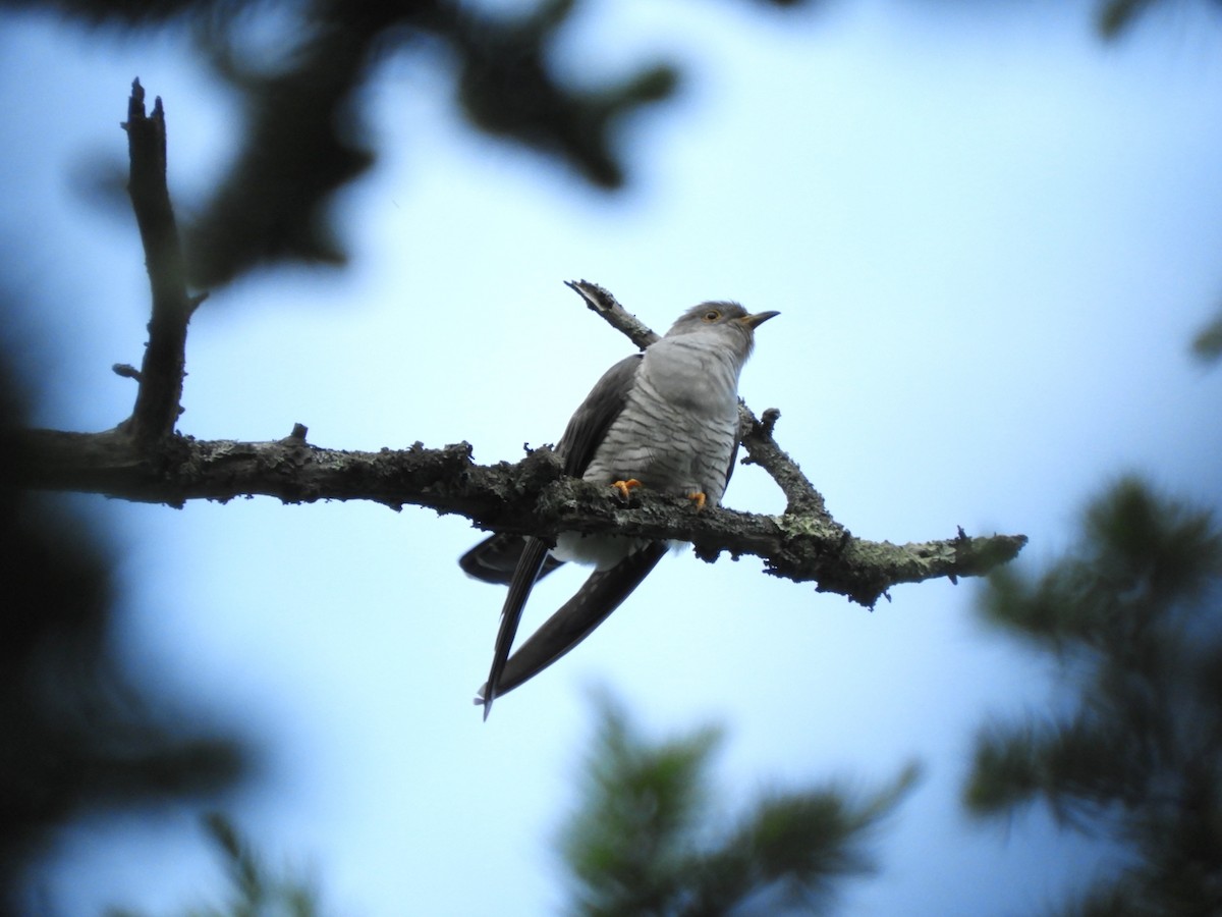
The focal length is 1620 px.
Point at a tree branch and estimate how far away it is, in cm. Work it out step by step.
Pixel: (451, 470)
Opposite edges: (18, 433), (1008, 557)
Apparent size = sqrt((1008 - 18)^2 + (557 - 433)^2) = 998 px
True size ≈ 52.0 cm
Depth = focal length * true size / apparent size = 1620 * 52.0 / 998 = 84.4 cm
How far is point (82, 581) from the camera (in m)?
0.506
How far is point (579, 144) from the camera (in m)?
0.602
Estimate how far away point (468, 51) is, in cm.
57.9
